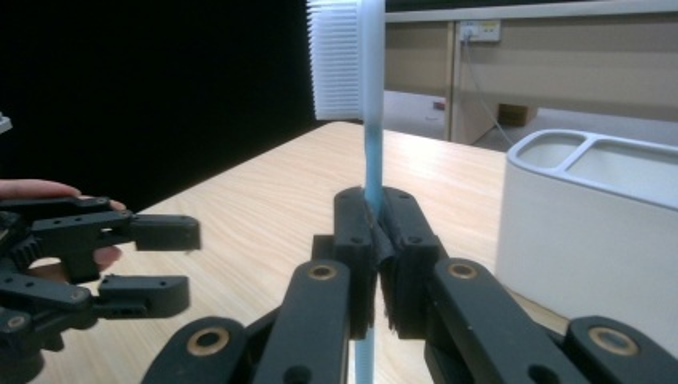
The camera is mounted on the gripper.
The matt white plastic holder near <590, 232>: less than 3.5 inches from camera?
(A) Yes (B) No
(B) No
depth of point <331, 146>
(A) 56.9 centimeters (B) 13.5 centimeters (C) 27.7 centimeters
(A) 56.9 centimeters
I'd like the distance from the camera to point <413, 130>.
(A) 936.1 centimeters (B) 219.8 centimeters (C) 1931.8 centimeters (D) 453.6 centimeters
(B) 219.8 centimeters
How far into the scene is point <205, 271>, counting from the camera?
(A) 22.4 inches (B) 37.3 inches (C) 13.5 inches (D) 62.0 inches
(C) 13.5 inches
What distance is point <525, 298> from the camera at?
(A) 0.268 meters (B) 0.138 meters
(A) 0.268 meters
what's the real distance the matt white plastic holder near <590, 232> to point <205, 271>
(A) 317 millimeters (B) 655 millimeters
(A) 317 millimeters
